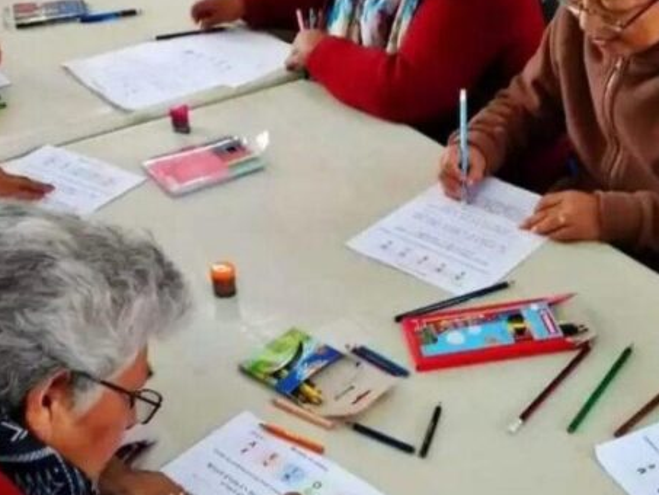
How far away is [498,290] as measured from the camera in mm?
1489

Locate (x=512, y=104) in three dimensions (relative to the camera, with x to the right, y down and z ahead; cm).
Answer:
(33, -26, 198)

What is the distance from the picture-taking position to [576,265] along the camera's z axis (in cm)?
154

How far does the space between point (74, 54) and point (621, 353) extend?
1.38 metres

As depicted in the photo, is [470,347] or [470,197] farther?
[470,197]

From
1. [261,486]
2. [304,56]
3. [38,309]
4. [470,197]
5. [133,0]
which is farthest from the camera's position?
[133,0]

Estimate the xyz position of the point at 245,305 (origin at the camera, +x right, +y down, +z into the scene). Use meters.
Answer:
(-0.11, 0.08, 1.49)

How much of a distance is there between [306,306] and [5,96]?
94 centimetres

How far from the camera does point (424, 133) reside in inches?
80.7

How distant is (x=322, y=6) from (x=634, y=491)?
161cm

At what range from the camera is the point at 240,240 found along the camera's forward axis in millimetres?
1625

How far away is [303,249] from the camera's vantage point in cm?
160

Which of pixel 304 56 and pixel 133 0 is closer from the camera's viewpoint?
pixel 304 56

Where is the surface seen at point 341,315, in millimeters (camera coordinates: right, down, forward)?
(16, 89, 1460)

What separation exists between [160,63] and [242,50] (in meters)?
0.17

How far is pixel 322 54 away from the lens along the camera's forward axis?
2.08m

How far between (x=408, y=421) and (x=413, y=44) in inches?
37.0

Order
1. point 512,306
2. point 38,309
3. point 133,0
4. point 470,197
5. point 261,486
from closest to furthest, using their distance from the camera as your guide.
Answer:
point 38,309 → point 261,486 → point 512,306 → point 470,197 → point 133,0

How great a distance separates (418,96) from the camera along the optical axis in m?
1.99

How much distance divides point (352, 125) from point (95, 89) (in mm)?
515

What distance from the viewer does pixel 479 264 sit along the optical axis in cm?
154

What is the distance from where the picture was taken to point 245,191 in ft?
5.76

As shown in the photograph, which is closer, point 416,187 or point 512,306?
point 512,306
